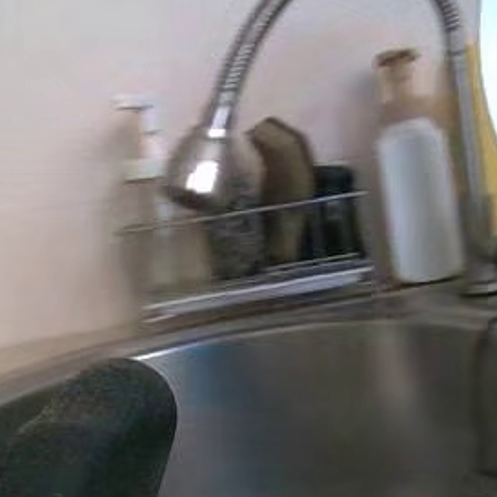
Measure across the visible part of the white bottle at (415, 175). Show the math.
Physical size ≈ 19.5 cm
Edge pixels: (397, 49), (432, 282)
Size in pixels = √((432 - 397)² + (282 - 49)²) = 236 px
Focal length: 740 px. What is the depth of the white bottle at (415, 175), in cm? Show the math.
Distance from the camera = focal length × physical size / size in pixels = 740 × 19.5 / 236 = 61.1 cm
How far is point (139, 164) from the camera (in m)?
0.61
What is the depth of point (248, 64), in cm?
44.7
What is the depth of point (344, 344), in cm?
57.7
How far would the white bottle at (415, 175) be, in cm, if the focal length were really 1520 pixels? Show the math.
Distance from the camera = focal length × physical size / size in pixels = 1520 × 19.5 / 236 = 125.6 cm
